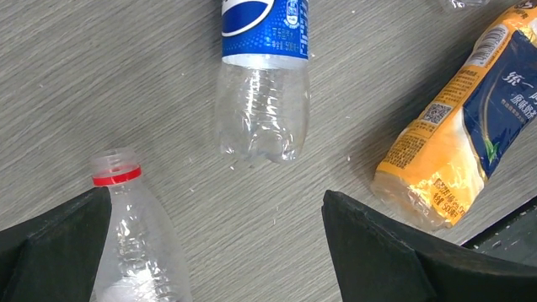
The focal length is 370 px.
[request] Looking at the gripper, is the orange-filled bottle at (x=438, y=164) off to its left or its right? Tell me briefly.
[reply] To reach the orange-filled bottle at (x=438, y=164), the hand has to go right.
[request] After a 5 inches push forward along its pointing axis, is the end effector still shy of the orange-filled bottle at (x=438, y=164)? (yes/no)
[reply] no
